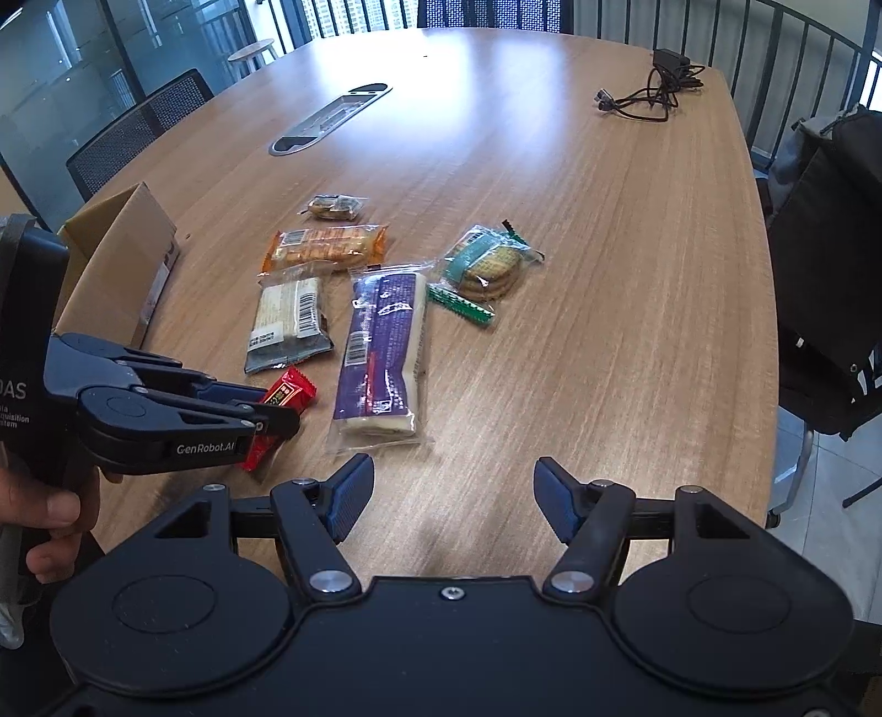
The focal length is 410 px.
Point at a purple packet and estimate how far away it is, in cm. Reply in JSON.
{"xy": [386, 342], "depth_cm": 24.6}
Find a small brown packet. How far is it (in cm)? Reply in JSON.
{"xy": [334, 207], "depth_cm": 35.4}
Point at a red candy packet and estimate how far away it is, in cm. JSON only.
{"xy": [292, 393], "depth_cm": 24.5}
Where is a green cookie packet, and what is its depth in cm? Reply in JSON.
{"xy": [485, 265], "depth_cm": 28.4}
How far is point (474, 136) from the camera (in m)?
0.434
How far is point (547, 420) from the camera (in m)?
0.240
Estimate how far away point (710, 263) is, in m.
0.294
